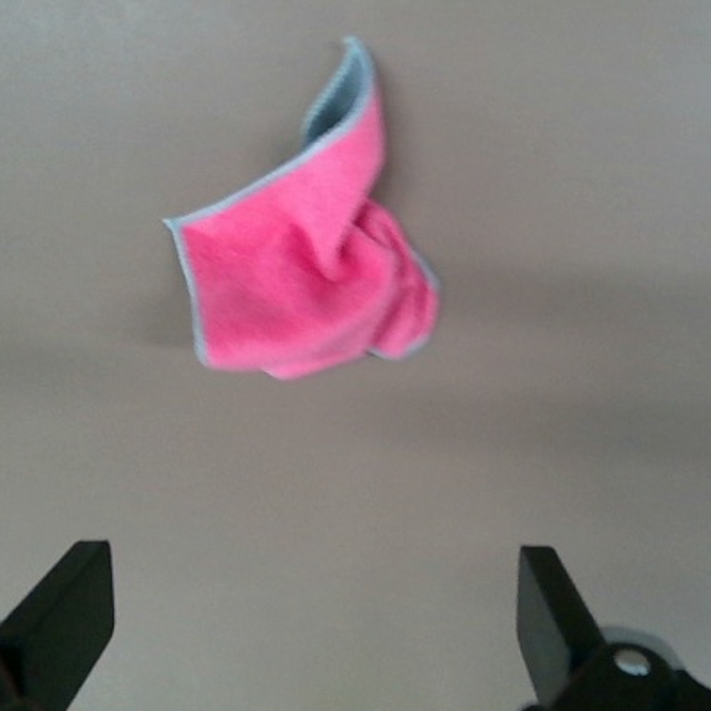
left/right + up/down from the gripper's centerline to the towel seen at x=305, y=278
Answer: left by 24 millimeters, up by 49 millimeters
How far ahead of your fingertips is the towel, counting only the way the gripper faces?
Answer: 251 millimeters
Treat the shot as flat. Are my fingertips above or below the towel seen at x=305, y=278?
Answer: below
